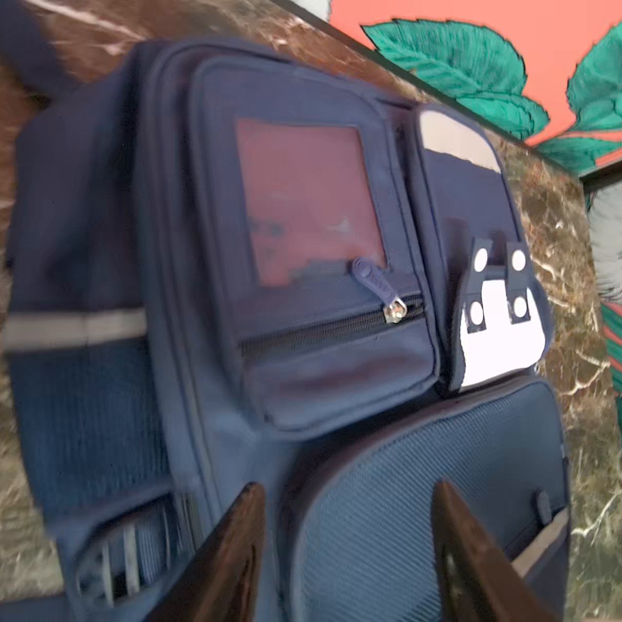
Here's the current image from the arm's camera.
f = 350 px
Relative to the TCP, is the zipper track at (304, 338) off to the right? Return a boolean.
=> False
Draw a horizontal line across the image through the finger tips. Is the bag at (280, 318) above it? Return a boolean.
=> True.
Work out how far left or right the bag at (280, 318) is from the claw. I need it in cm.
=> Left: 3.0 centimeters.
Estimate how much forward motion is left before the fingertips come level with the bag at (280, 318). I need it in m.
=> 0.084 meters.
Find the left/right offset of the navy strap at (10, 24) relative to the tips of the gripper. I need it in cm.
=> Left: 17.7 centimeters.
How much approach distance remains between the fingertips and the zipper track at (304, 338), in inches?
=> 3.3 inches.
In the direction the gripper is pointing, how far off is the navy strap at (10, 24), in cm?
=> 17.0 centimeters.
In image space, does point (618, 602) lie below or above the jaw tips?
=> Below.
